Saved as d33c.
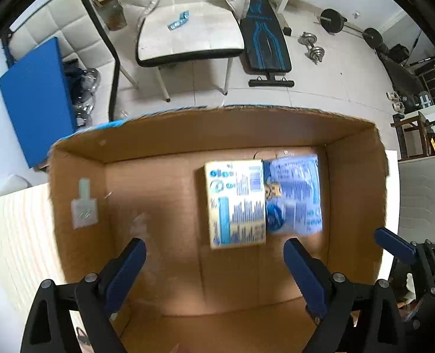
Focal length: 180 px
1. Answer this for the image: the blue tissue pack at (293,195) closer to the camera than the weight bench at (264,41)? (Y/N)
Y
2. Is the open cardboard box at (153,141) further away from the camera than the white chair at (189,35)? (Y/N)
N
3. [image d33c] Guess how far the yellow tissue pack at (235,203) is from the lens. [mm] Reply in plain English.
From the look of it, the yellow tissue pack at (235,203) is 181 mm from the camera.
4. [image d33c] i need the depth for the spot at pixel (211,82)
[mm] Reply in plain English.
Along the camera's viewing axis, the spot at pixel (211,82) is 972 mm out.
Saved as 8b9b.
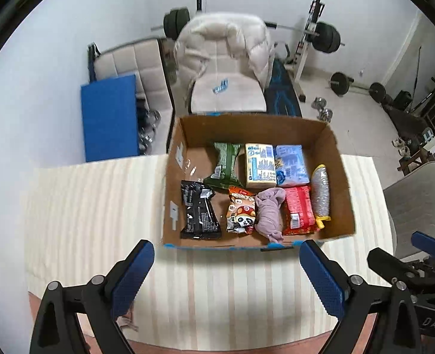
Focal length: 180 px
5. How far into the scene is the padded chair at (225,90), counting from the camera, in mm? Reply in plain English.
The padded chair at (225,90) has a depth from the camera of 993 mm.
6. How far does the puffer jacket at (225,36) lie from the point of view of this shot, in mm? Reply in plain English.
The distance from the camera to the puffer jacket at (225,36) is 849 mm.
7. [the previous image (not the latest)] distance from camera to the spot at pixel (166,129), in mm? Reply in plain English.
The distance between the lens and the spot at pixel (166,129) is 140 mm.
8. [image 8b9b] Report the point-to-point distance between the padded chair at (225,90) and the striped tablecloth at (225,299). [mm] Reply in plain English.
The striped tablecloth at (225,299) lies at a distance from the padded chair at (225,90) of about 1018 mm.
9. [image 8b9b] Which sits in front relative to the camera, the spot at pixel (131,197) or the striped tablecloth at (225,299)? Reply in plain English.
Between the spot at pixel (131,197) and the striped tablecloth at (225,299), the one closer to the camera is the striped tablecloth at (225,299).
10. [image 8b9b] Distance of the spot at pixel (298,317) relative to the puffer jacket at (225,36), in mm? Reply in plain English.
The distance separating the puffer jacket at (225,36) and the spot at pixel (298,317) is roughly 1271 mm.
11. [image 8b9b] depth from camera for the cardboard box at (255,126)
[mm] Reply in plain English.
The camera sees the cardboard box at (255,126) at a depth of 378 mm.
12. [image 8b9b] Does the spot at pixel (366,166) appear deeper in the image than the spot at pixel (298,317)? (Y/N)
Y
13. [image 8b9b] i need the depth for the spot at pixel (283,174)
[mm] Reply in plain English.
Along the camera's viewing axis, the spot at pixel (283,174) is 389 mm out.
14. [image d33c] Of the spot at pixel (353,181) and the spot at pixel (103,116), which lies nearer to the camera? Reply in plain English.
Between the spot at pixel (353,181) and the spot at pixel (103,116), the one that comes first in depth is the spot at pixel (353,181).
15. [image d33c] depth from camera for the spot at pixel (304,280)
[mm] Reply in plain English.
The distance from the camera to the spot at pixel (304,280) is 78 mm.
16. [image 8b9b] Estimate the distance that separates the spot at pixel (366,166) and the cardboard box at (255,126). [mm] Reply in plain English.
The distance of the spot at pixel (366,166) from the cardboard box at (255,126) is about 390 mm.
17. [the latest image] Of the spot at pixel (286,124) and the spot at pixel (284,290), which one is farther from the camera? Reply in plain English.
Comparing how far the spot at pixel (284,290) and the spot at pixel (286,124) are from the camera, the farther is the spot at pixel (286,124).
